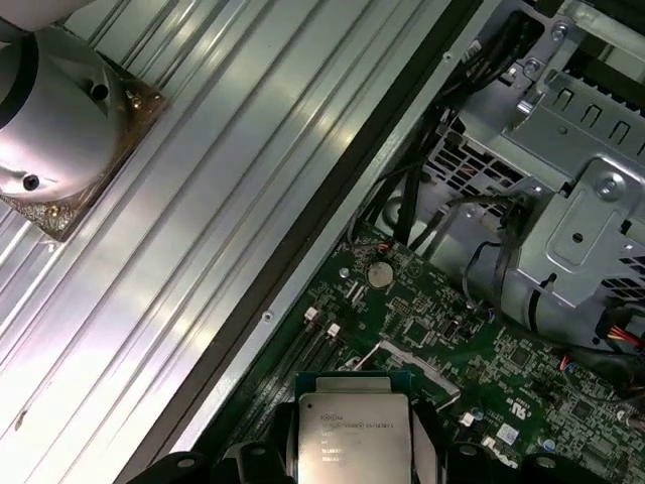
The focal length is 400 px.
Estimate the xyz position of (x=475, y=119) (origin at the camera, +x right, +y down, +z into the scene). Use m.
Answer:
(0.094, -0.078, 0.242)

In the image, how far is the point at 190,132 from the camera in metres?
0.361

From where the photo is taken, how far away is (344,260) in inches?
12.45

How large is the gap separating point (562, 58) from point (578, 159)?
7.2cm

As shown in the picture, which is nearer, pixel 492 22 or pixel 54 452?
pixel 492 22

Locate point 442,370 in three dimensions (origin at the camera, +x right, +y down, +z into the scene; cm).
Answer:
(9.3, 9.3, 30.3)

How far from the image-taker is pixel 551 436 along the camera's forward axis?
11.57 inches

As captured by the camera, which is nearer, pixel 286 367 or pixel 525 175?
pixel 525 175

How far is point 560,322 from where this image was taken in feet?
1.037

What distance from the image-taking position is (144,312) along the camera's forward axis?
1.139 ft

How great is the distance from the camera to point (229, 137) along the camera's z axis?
361mm

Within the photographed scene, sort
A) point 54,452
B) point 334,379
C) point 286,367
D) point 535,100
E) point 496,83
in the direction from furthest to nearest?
point 54,452
point 286,367
point 496,83
point 535,100
point 334,379

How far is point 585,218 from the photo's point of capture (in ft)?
0.757

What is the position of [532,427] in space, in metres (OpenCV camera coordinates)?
(0.158, 0.134, 0.296)

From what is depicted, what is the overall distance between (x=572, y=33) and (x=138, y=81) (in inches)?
13.08

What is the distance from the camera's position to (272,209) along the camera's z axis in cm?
35.4

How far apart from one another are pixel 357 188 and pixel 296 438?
102mm

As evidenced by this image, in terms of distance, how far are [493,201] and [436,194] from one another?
0.055 m

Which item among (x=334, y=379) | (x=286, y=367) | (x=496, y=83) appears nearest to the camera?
(x=334, y=379)

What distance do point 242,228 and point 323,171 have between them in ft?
0.286

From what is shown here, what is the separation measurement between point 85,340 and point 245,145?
0.222m

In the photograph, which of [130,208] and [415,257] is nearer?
[415,257]

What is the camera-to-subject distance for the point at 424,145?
1.004 feet
